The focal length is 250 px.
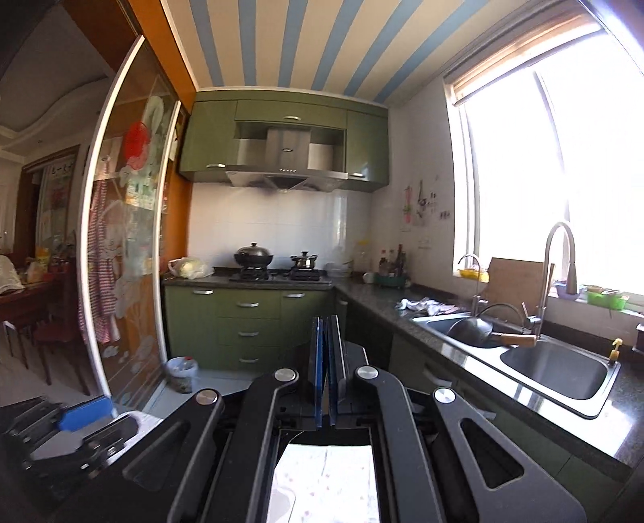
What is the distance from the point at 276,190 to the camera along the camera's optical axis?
221.3cm

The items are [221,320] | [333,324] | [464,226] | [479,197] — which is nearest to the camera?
[333,324]

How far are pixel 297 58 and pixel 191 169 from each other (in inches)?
46.96

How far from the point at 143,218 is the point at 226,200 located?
95.9cm

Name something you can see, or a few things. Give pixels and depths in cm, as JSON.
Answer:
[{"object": "cloth", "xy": [325, 478], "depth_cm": 29.4}]

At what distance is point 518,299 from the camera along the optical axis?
80.5cm

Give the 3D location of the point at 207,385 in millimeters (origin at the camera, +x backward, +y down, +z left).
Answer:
(-1579, 904, 851)

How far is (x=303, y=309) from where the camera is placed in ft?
5.858

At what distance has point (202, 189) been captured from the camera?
2.070m

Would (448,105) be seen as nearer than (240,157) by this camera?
Yes

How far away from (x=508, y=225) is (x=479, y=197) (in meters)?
0.281

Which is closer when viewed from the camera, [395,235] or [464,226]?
[464,226]

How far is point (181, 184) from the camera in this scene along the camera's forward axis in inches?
72.29

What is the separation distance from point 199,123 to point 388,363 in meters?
2.172

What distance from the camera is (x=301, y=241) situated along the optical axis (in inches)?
90.44

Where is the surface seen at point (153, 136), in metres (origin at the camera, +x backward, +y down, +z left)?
(-1.166, -0.827, 1.070)

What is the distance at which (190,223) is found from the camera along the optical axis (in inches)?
81.62

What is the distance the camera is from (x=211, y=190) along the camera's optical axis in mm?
2090
